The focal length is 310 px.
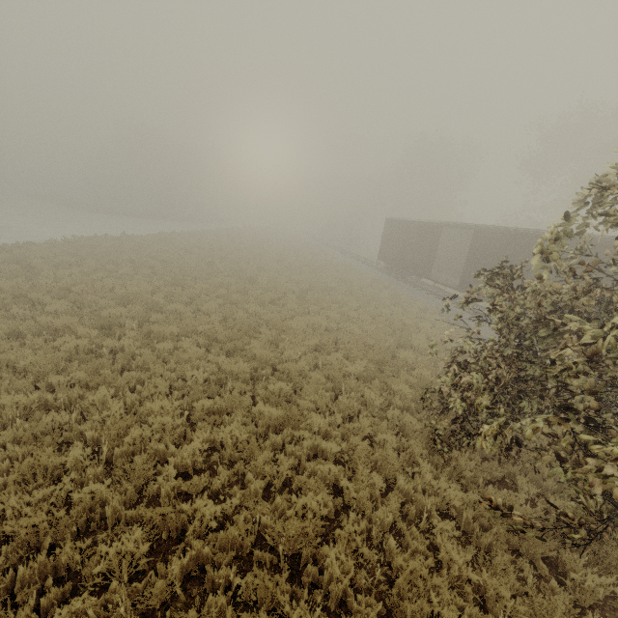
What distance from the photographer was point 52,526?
4148 millimetres

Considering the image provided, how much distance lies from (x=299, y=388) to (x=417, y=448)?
3.37 metres

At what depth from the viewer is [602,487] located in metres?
3.66

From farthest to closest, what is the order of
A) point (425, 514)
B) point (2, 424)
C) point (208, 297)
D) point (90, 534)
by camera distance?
point (208, 297)
point (2, 424)
point (425, 514)
point (90, 534)

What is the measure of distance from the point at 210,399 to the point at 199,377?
0.93 meters

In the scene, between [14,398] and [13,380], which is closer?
[14,398]

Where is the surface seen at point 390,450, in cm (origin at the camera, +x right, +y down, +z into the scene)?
(159, 276, 604)

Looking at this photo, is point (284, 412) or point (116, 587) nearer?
point (116, 587)

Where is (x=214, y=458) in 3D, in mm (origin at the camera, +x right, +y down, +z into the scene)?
(-1827, 2895, 5996)

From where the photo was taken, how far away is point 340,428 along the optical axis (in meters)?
7.08

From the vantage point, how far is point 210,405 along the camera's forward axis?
23.7 feet

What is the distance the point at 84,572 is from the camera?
3760mm

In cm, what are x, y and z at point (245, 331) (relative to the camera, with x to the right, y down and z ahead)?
(-233, 83, 1136)

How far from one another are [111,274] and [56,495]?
13771 mm

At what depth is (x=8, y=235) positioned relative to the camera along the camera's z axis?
23922 mm

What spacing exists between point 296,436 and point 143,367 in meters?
4.72

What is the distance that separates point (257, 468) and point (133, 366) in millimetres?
4859

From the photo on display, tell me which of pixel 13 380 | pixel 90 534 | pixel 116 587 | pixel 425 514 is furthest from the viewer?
pixel 13 380

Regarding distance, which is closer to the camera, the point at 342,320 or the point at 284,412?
the point at 284,412

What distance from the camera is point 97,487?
15.1 ft

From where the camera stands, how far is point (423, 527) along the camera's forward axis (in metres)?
5.24
